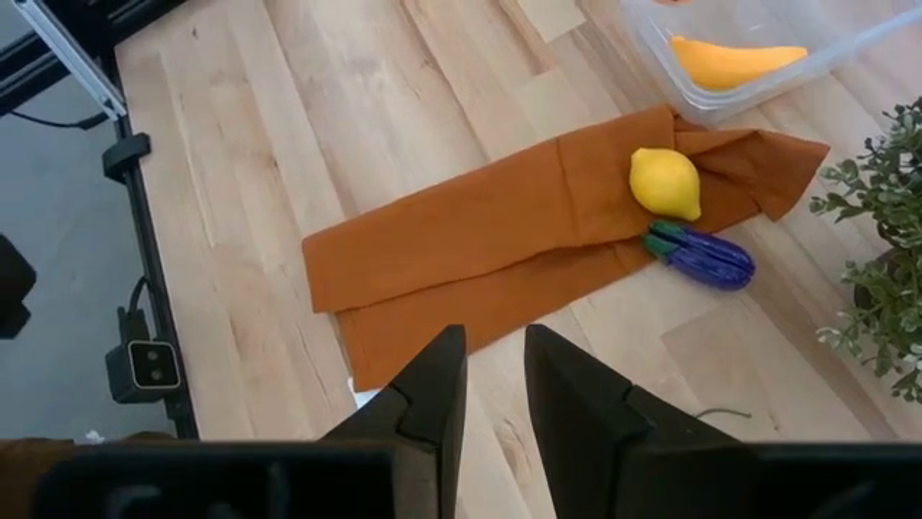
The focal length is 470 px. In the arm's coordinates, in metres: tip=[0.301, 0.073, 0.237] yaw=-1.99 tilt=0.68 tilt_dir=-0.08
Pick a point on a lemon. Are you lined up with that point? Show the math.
Lemon: at (664, 173)
Where the gripper would land if lowered straight down: (562, 381)
Offset right in the picture ≈ 0.082 m
Offset up in the picture ≈ 0.141 m
Picture right, in the arm's axes = (cos(yaw), sin(yaw)) = (cos(-1.99), sin(-1.99)) = (-0.407, -0.913)
Picture up, in the arm's axes = (-sin(yaw), cos(yaw)) = (0.913, -0.407)
Move = offset right × picture right + offset up × picture up = 0.082 × (-0.407, -0.913) + 0.141 × (0.913, -0.407) = (0.095, -0.132) m
Goal = tip + move = (0.301, 0.073) + (0.095, -0.132) = (0.396, -0.059) m
Length of the move = √(0.095² + (-0.132)²) = 0.163 m
Lined up (within 0.02 m)? 0.163 ≥ 0.02, so no
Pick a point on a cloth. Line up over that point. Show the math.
Cloth: at (476, 254)
Where the gripper would land if lowered straight down: (562, 381)
Offset right in the picture ≈ -0.062 m
Offset up in the picture ≈ 0.099 m
Picture right, in the arm's axes = (cos(yaw), sin(yaw)) = (cos(-1.99), sin(-1.99)) = (-0.407, -0.913)
Picture up, in the arm's axes = (-sin(yaw), cos(yaw)) = (0.913, -0.407)
Move = offset right × picture right + offset up × picture up = -0.062 × (-0.407, -0.913) + 0.099 × (0.913, -0.407) = (0.116, 0.016) m
Goal = tip + move = (0.301, 0.073) + (0.116, 0.016) = (0.417, 0.089) m
Length of the move = √(0.116² + 0.016²) = 0.117 m
Lined up before the move (within 0.02 m)? 0.117 ≥ 0.02, so no
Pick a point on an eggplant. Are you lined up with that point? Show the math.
Eggplant: at (712, 260)
Where the gripper would land if lowered straight down: (562, 381)
Offset right in the picture ≈ 0.107 m
Offset up in the picture ≈ 0.078 m
Picture right, in the arm's axes = (cos(yaw), sin(yaw)) = (cos(-1.99), sin(-1.99)) = (-0.407, -0.913)
Picture up, in the arm's axes = (-sin(yaw), cos(yaw)) = (0.913, -0.407)
Move = offset right × picture right + offset up × picture up = 0.107 × (-0.407, -0.913) + 0.078 × (0.913, -0.407) = (0.028, -0.129) m
Goal = tip + move = (0.301, 0.073) + (0.028, -0.129) = (0.329, -0.056) m
Length of the move = √(0.028² + (-0.129)²) = 0.132 m
Lined up (within 0.02 m)? 0.132 ≥ 0.02, so no
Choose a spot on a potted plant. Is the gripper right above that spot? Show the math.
Potted plant: at (879, 178)
Where the gripper would land if lowered straight down: (562, 381)
Offset right in the picture ≈ 0.160 m
Offset up in the picture ≈ 0.089 m
Picture right, in the arm's axes = (cos(yaw), sin(yaw)) = (cos(-1.99), sin(-1.99)) = (-0.407, -0.913)
Picture up, in the arm's axes = (-sin(yaw), cos(yaw)) = (0.913, -0.407)
Move = offset right × picture right + offset up × picture up = 0.160 × (-0.407, -0.913) + 0.089 × (0.913, -0.407) = (0.016, -0.182) m
Goal = tip + move = (0.301, 0.073) + (0.016, -0.182) = (0.317, -0.109) m
Length of the move = √(0.016² + (-0.182)²) = 0.183 m
Lined up (within 0.02 m)? 0.183 ≥ 0.02, so no
